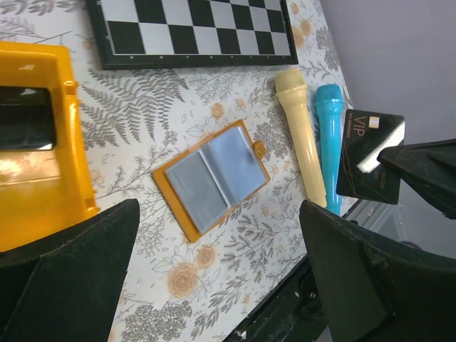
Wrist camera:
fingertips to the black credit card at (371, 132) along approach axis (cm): 11.5
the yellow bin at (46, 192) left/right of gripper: left
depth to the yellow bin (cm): 26.5
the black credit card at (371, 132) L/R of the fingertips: right
